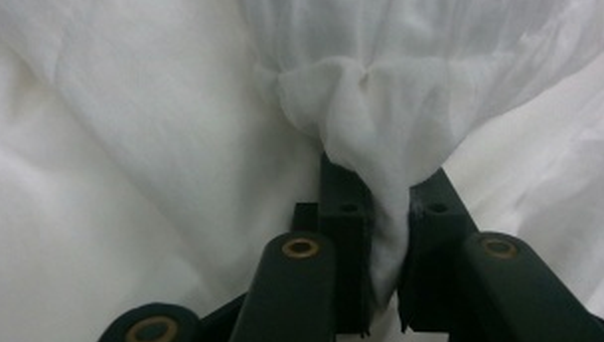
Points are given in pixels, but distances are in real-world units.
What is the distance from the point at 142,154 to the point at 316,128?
0.042 m

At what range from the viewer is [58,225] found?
0.326ft

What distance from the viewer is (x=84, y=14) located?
0.124 meters

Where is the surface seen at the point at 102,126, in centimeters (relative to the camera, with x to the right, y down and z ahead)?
(-4.8, -1.1, 10.7)

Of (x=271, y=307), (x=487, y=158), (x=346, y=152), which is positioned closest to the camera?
(x=271, y=307)

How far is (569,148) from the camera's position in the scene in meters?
0.134

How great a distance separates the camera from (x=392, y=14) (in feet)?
0.290

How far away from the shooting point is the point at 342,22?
89mm

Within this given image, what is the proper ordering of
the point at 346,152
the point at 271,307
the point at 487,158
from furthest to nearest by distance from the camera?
1. the point at 487,158
2. the point at 346,152
3. the point at 271,307

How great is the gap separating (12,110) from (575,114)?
0.534ft

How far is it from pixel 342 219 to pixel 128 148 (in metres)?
0.057

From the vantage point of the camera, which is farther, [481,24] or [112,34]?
[112,34]

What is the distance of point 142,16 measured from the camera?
0.416ft

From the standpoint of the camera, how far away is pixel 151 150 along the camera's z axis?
4.13 inches

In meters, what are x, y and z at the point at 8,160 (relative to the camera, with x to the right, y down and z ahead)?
(-0.068, -0.003, 0.105)

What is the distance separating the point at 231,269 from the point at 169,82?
2.09 inches

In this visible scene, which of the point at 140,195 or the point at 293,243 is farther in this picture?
the point at 140,195

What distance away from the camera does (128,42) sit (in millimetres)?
122

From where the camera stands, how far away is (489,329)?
0.059 meters

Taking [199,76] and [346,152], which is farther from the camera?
[199,76]

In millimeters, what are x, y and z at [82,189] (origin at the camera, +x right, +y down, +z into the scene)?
(-51, 4, 104)

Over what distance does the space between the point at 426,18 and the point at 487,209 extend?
0.056 metres
